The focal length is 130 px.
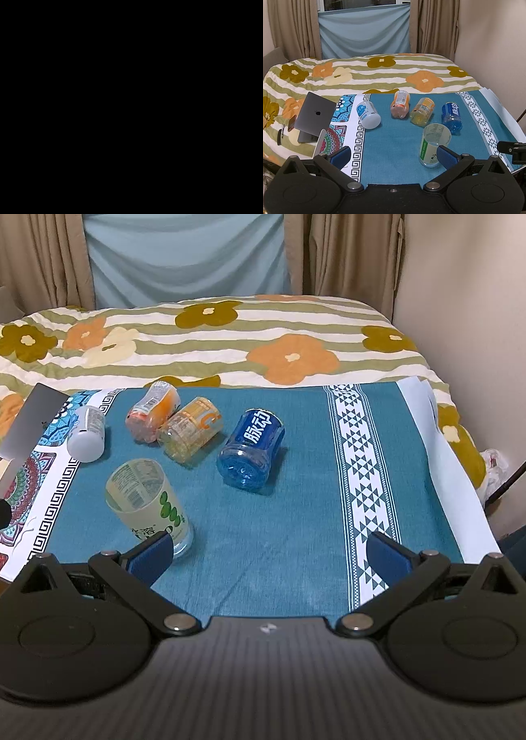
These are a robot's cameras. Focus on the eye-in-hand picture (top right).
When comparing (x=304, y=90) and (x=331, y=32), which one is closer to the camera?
(x=304, y=90)

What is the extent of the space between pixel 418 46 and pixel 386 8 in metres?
0.605

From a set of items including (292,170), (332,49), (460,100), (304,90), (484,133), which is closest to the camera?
(292,170)

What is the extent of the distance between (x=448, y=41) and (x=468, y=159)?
65.45 inches

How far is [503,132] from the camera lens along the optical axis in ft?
1.222

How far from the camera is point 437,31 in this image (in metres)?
1.312

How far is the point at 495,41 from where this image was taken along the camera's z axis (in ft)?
2.461

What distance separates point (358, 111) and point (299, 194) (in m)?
0.366

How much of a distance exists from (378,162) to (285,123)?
0.754m

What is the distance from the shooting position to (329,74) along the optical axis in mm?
1062

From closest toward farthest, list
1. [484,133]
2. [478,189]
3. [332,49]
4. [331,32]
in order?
[478,189] < [484,133] < [331,32] < [332,49]

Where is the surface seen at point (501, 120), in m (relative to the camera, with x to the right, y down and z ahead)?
(0.435, 0.044, 0.412)

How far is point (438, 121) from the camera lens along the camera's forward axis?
1.385ft

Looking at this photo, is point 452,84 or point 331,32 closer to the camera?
point 452,84

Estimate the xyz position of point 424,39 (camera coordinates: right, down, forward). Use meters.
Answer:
(0.344, -0.798, 1.389)

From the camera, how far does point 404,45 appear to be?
1552 millimetres

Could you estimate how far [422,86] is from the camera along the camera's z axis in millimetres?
912

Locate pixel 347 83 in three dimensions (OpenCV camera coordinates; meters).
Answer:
(-0.346, -0.177, 0.938)

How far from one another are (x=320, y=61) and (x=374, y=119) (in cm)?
128.8

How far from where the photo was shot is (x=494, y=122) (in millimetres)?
414

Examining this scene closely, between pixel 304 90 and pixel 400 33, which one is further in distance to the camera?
pixel 400 33

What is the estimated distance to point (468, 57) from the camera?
1.181 m

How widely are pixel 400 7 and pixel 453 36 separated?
0.694m
